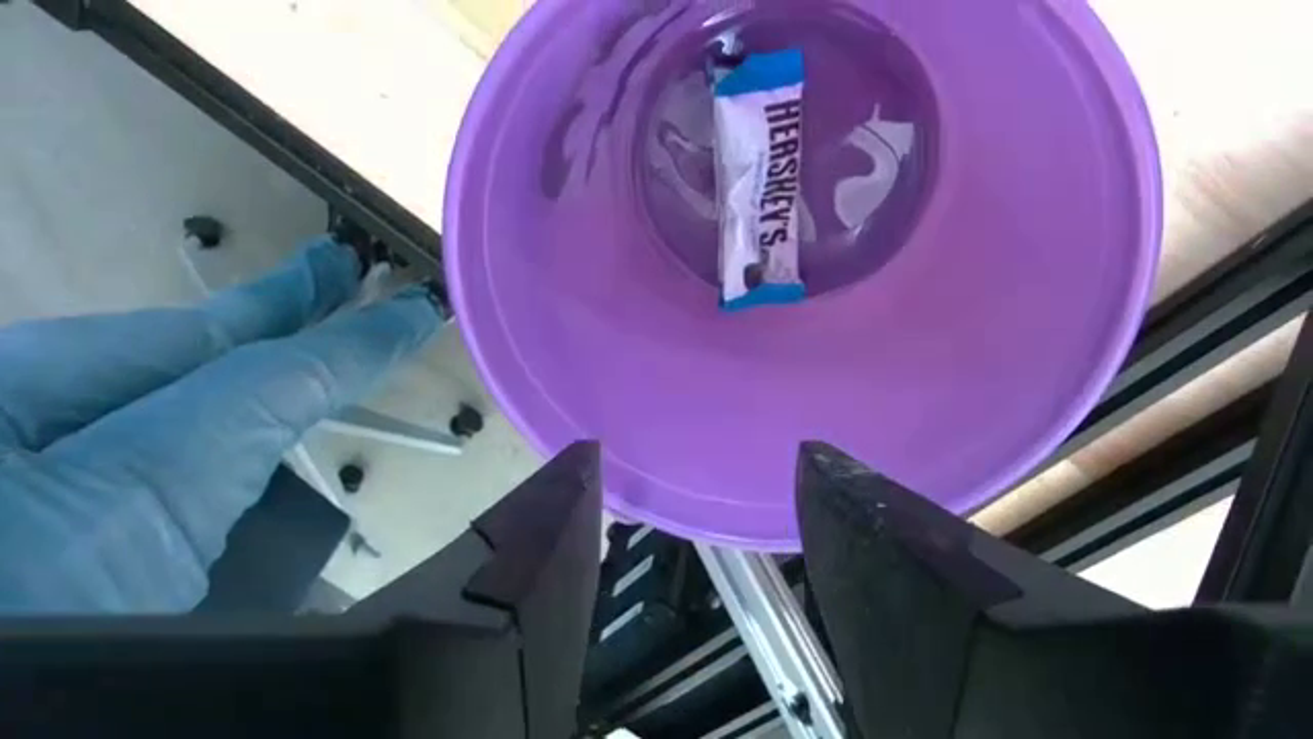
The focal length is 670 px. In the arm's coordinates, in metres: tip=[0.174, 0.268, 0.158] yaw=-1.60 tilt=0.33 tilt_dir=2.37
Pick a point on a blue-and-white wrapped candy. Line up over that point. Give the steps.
Blue-and-white wrapped candy: at (758, 175)
Where the gripper would land: (781, 187)
Error right in the image ≈ -0.008 m
Error up in the image ≈ 0.005 m
Image right, in the arm's axes = (cos(yaw), sin(yaw)) = (cos(-1.60), sin(-1.60)) = (-0.029, -1.000)
Image up, in the arm's axes = (-sin(yaw), cos(yaw)) = (1.000, -0.029)
Move = error right × image right + error up × image up = -0.008 × (-0.029, -1.000) + 0.005 × (1.000, -0.029) = (0.005, 0.008) m
Target = tip + move = (0.174, 0.268) + (0.005, 0.008) = (0.179, 0.276) m
Length of the move = √(0.005² + 0.008²) = 0.009 m
Lined up to begin with (within 0.02 m)? 0.009 < 0.02, so yes
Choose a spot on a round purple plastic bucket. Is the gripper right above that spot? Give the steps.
Round purple plastic bucket: at (1026, 411)
Where the gripper would land: (781, 187)
Error right in the image ≈ 0.064 m
Error up in the image ≈ -0.017 m
Image right, in the arm's axes = (cos(yaw), sin(yaw)) = (cos(-1.60), sin(-1.60)) = (-0.029, -1.000)
Image up, in the arm's axes = (-sin(yaw), cos(yaw)) = (1.000, -0.029)
Move = error right × image right + error up × image up = 0.064 × (-0.029, -1.000) + (-0.017) × (1.000, -0.029) = (-0.019, -0.064) m
Target = tip + move = (0.174, 0.268) + (-0.019, -0.064) = (0.155, 0.204) m
Length of the move = √((-0.019)² + (-0.064)²) = 0.067 m
Lined up (within 0.02 m)? 0.067 ≥ 0.02, so no
